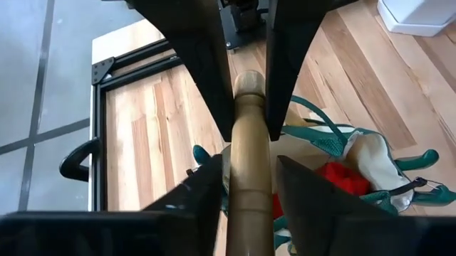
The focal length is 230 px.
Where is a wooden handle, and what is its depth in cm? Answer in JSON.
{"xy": [251, 235], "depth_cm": 7.9}
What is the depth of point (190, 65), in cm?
9.1
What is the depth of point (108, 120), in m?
0.510
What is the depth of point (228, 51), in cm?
50.2
